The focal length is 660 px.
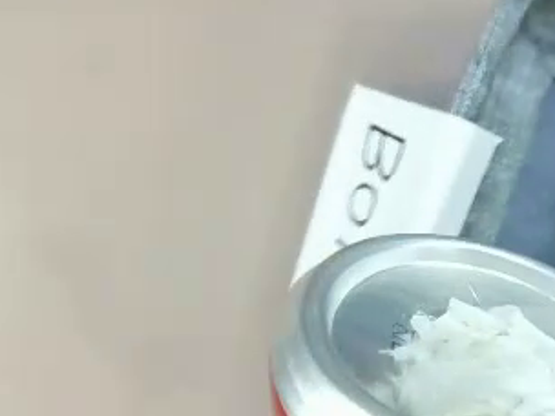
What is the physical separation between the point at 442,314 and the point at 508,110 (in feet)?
0.702

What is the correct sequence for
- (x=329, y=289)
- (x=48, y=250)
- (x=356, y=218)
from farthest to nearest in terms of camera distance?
(x=48, y=250) > (x=356, y=218) > (x=329, y=289)

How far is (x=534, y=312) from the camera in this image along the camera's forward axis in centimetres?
11.5

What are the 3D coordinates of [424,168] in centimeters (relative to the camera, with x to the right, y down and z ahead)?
(5.5, -1.5, 24.6)

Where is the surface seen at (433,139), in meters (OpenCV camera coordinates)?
(0.058, -0.026, 0.243)

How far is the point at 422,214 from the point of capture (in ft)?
0.800

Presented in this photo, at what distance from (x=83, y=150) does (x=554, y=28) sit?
25.9cm

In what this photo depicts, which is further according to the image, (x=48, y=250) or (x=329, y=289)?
(x=48, y=250)

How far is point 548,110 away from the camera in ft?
1.004

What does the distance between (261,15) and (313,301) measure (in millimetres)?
260

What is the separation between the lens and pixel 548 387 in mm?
97

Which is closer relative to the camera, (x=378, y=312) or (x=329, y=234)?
(x=378, y=312)

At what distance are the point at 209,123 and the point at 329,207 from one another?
0.281ft

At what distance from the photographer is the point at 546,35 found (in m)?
0.288

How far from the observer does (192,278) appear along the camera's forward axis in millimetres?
364

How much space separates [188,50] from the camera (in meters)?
0.350

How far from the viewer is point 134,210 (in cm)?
36.8

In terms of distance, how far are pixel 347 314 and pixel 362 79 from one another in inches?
9.34

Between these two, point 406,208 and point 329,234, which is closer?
point 406,208

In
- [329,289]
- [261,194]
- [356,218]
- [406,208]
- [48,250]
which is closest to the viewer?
[329,289]

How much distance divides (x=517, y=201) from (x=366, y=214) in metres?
0.089

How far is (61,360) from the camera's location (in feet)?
1.286

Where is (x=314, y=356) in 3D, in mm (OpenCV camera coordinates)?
(5, 22, 94)
